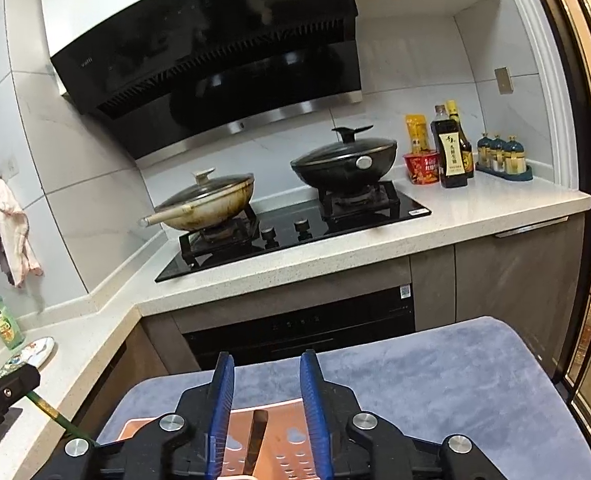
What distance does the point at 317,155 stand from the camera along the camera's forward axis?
861 mm

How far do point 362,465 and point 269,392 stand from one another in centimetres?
40.1

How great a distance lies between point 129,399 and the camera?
0.473 metres

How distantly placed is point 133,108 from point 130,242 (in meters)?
0.479

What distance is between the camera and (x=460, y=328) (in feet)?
1.419

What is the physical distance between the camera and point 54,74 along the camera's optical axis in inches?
27.57

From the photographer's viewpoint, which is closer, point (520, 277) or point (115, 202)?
point (520, 277)

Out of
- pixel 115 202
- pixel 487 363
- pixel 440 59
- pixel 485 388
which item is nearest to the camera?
pixel 485 388

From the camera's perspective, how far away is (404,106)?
1.133 m

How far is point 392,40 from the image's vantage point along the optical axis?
1.046 meters

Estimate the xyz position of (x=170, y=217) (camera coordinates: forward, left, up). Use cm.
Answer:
(82.2, 34.0, 6.7)

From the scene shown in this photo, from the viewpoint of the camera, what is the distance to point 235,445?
233mm

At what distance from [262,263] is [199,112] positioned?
638mm

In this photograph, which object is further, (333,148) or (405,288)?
(333,148)

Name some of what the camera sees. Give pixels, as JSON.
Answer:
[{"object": "brown chopstick", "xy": [254, 439]}]

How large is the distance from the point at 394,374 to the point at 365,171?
0.570 metres

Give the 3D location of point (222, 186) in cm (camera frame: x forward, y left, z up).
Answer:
(86.2, 20.0, 15.3)

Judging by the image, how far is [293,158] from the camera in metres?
1.196
